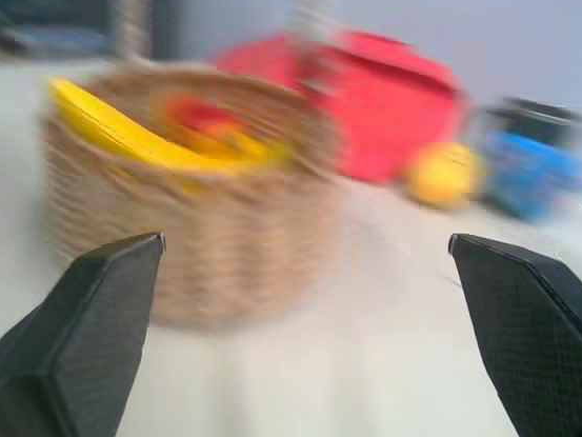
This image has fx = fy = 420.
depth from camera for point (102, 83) roughly 31.3 centimetres
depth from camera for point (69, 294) roughly 6.4 centimetres
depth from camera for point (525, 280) roughly 7.3 centimetres
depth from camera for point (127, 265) roughly 7.8 centimetres
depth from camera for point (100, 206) roughly 20.5 centimetres
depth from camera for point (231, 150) roughly 27.8 centimetres
